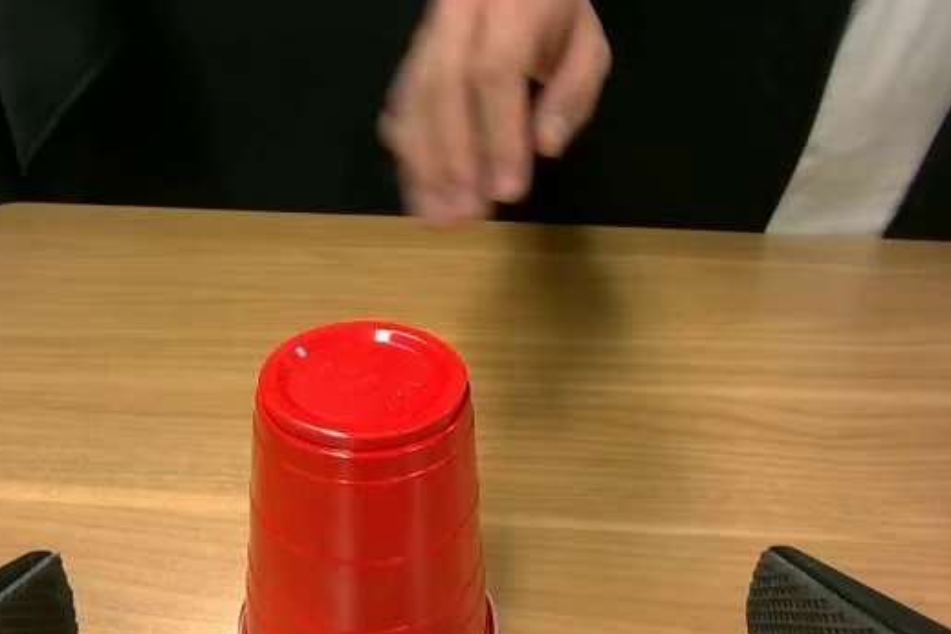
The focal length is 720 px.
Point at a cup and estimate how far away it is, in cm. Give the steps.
Pixel: (367, 618)
Opposite edges: (250, 533), (479, 533)
Size in pixels = 479 - 250 = 229 px
Real size ≈ 6.8 cm
Depth = focal length * real size / size in pixels = 720 * 6.8 / 229 = 21.4 cm
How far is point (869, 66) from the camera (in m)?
0.568
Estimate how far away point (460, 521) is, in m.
0.207
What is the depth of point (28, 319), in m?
0.455
